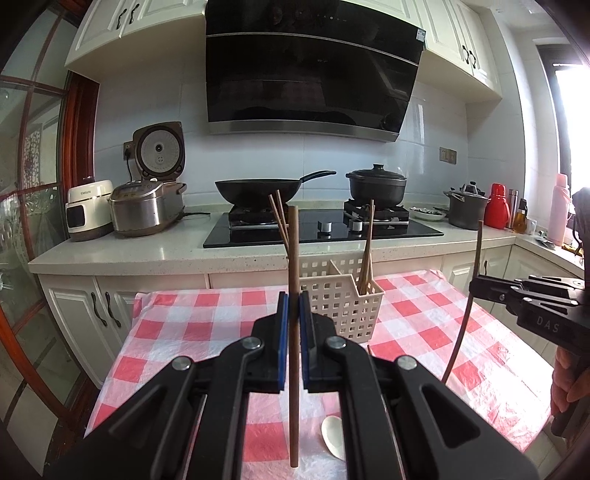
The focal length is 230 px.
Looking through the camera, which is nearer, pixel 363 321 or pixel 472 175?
pixel 363 321

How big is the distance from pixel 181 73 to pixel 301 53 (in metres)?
0.616

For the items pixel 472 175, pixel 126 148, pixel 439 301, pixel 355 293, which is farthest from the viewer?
pixel 472 175

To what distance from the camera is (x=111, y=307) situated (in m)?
0.519

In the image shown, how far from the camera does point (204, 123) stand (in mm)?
920

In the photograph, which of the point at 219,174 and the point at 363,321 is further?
the point at 219,174

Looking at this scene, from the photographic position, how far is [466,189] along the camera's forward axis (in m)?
0.829

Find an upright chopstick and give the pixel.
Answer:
[294, 258]

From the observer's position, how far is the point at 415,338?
14.53 inches

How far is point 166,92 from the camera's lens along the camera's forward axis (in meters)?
0.817

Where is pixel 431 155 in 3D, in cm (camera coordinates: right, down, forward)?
(86.8, -55.0, 116.7)

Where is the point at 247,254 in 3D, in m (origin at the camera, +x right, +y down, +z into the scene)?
(-0.112, 0.027, 0.540)

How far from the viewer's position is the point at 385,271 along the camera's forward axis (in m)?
0.622

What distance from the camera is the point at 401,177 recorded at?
0.785 m

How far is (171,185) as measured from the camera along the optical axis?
74.9 centimetres

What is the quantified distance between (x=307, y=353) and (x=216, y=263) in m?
0.481

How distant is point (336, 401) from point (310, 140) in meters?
1.060

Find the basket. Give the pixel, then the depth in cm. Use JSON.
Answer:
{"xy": [342, 306], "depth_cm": 33.5}

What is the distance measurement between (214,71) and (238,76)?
0.102 meters
